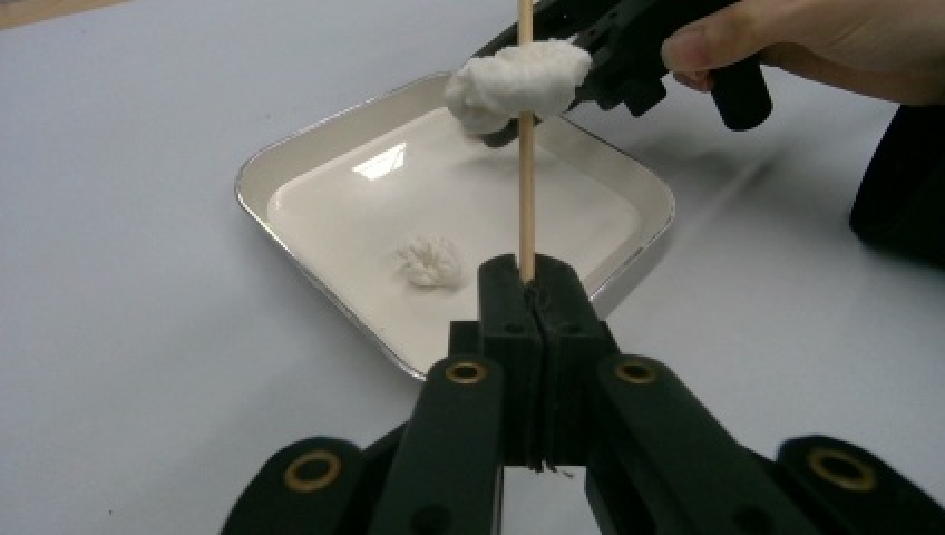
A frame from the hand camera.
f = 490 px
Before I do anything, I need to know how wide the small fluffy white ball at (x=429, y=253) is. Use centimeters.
I'd estimate 2.2cm.
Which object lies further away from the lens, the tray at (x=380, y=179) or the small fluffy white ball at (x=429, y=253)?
The tray is further.
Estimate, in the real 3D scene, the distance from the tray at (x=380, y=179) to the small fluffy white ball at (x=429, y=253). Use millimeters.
I get 65mm.
